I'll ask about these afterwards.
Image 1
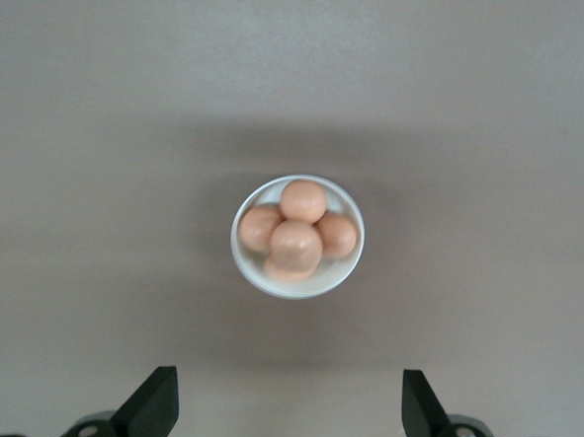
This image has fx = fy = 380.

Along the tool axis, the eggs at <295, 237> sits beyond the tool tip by 0.177m.
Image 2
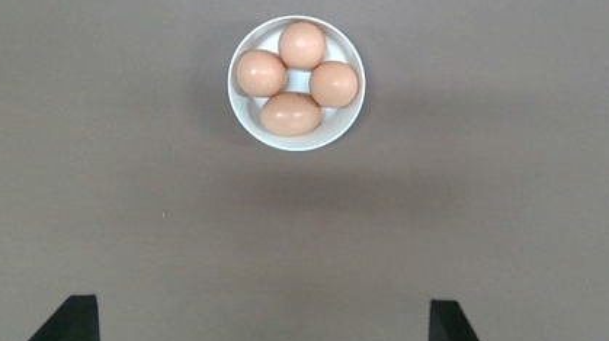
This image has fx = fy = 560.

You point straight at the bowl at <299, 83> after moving 0.007m right and 0.039m up.
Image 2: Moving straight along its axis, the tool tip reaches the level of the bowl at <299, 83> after 0.368m.
